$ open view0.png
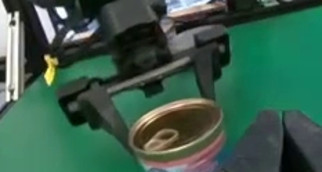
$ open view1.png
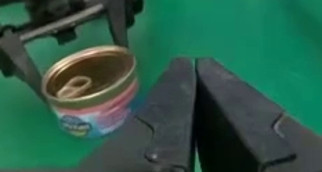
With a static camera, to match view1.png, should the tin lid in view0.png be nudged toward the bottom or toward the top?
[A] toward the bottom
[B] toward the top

B

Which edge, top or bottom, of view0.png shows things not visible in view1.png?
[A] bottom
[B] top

B

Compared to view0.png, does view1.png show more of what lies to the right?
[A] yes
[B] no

A

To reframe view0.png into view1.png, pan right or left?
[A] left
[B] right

B

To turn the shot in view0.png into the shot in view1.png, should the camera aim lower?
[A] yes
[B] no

A

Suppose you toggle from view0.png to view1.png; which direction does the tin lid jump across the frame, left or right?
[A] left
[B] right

A

